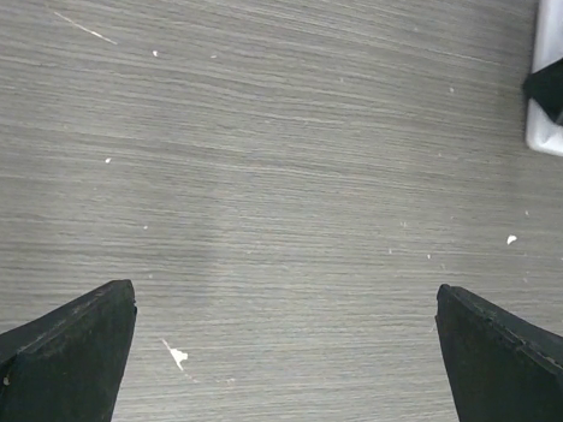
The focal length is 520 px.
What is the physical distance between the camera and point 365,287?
0.373 meters

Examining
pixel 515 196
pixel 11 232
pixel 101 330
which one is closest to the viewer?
pixel 101 330

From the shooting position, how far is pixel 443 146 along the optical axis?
40.0 centimetres

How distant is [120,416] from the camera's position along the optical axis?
31.2 cm

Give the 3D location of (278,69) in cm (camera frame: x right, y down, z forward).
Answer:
(-0.2, -9.6, 35.4)

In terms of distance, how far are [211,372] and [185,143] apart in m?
0.147

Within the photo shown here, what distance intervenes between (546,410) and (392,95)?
0.327 metres

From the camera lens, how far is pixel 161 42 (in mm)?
328

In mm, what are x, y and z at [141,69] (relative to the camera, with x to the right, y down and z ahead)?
(-86, -87, 323)

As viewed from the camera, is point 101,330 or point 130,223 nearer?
point 101,330

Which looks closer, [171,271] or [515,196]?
[171,271]

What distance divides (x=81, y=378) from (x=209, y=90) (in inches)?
9.98

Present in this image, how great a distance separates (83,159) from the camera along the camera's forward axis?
310 millimetres

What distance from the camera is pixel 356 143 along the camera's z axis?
0.374 m

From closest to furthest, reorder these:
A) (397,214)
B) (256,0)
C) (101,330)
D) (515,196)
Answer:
(101,330) → (256,0) → (397,214) → (515,196)

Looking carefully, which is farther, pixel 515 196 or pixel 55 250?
pixel 515 196

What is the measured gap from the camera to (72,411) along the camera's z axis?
0.107 metres

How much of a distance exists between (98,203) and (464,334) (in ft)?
0.808

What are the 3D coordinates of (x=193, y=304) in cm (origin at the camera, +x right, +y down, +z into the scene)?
(-5.6, 6.0, 33.0)

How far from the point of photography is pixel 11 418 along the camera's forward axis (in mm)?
84

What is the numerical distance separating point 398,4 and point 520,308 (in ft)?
0.861

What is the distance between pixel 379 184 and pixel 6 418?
1.061ft

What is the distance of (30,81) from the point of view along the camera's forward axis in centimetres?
30.1
